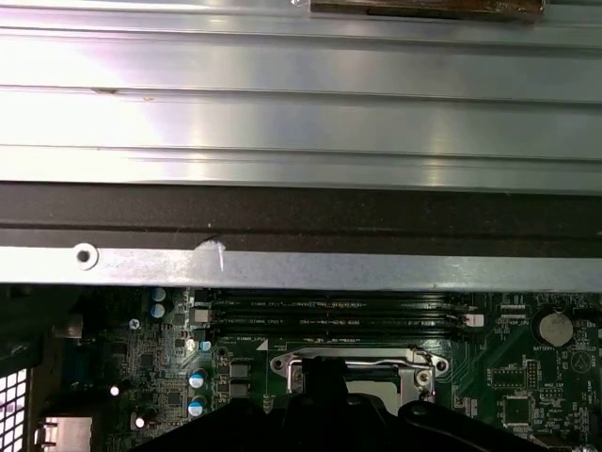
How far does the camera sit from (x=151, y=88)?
0.25m

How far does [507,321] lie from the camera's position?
0.715 feet

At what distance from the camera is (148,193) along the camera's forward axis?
67mm

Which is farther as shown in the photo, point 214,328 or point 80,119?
point 80,119

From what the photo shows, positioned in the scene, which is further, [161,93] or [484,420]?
[161,93]

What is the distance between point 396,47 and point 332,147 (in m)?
0.08

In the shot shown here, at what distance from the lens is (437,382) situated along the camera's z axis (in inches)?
8.42

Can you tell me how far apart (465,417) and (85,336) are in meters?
0.20

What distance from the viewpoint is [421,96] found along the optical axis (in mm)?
250

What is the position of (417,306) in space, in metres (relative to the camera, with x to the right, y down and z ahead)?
(0.067, 0.044, 0.215)

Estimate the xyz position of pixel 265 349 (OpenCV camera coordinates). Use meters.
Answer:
(-0.020, 0.068, 0.212)

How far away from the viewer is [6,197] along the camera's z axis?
0.07m

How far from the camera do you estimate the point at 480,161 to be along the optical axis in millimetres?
251

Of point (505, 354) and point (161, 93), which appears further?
point (161, 93)

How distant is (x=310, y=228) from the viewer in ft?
0.22

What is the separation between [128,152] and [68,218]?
20.0 cm

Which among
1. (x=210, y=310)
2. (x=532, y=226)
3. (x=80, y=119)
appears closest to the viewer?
(x=532, y=226)

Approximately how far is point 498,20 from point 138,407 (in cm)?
33.7

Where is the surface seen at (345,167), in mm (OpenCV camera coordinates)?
(30, -42, 249)

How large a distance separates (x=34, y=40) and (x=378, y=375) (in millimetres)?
303

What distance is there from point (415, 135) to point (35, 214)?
0.23 meters

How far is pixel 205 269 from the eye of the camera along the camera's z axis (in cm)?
6.8

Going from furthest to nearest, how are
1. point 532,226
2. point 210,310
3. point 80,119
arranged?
point 80,119 → point 210,310 → point 532,226
